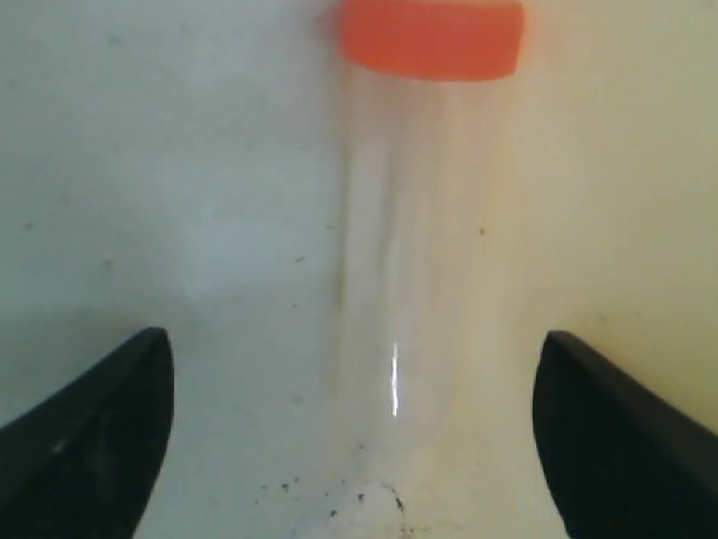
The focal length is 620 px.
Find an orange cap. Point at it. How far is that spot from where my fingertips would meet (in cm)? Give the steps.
Where the fingertips would meet: at (361, 375), depth ≈ 12.0 cm
Orange cap: at (432, 33), depth ≈ 11.0 cm
Forward = object depth − fingertip depth = 11.0 − 12.0 = -1.0 cm
Right of the fingertips ≈ 1.3 cm
Down from the fingertips ≈ -6.3 cm
Distance = √(forward² + right² + down²) = √((-1.0)² + 1.3² + (-6.3)²) = 6.5 cm
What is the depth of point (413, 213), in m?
0.146
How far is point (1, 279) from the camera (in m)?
0.117
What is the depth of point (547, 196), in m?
0.125
